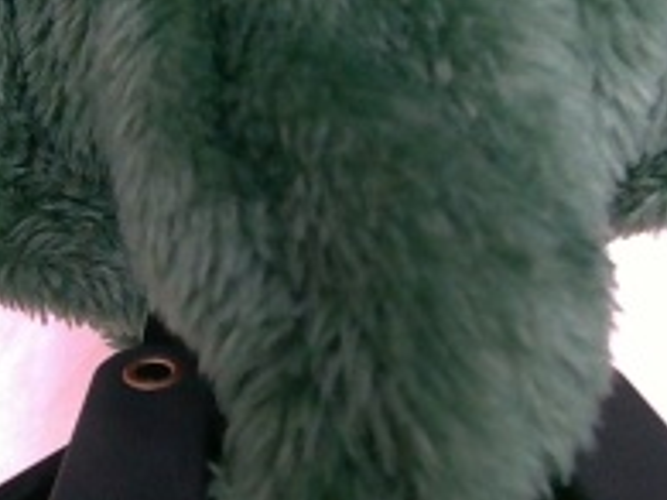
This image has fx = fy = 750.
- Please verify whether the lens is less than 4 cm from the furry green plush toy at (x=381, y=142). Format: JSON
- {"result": false}
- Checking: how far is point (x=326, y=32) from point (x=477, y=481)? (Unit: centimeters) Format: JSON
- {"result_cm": 4}
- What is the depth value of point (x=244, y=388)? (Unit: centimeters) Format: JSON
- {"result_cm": 7}
